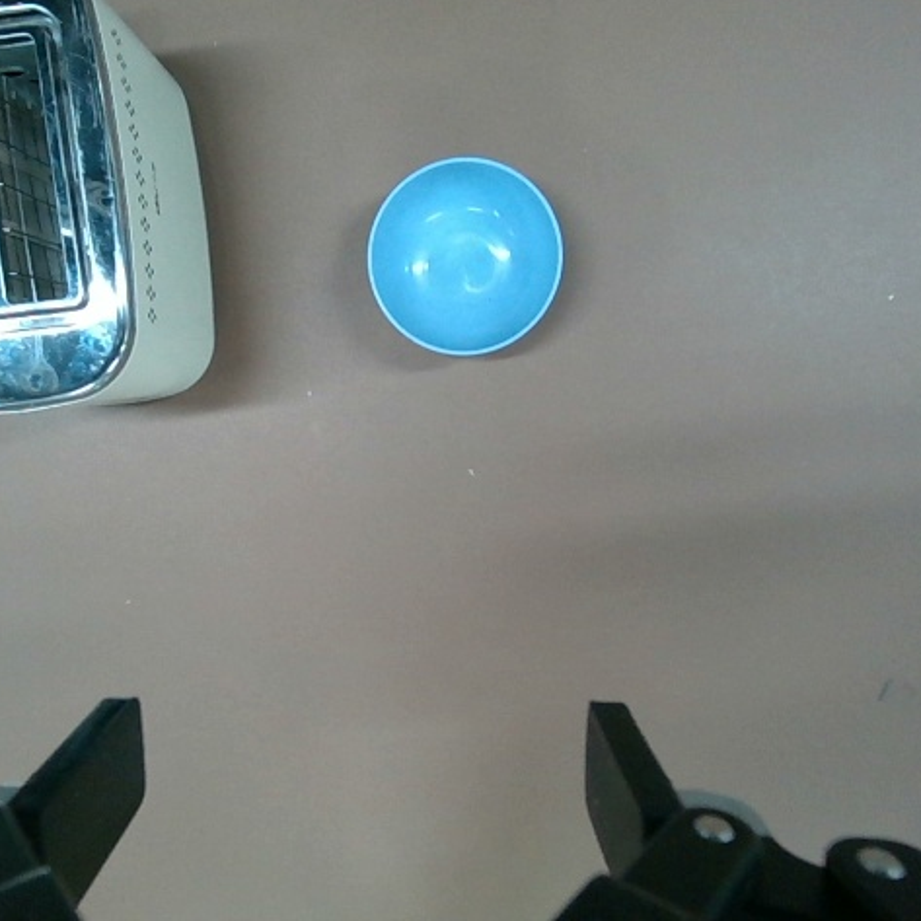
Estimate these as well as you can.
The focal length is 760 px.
object width the blue bowl: 13.6 cm.
the blue bowl z distance from camera: 56.3 cm.
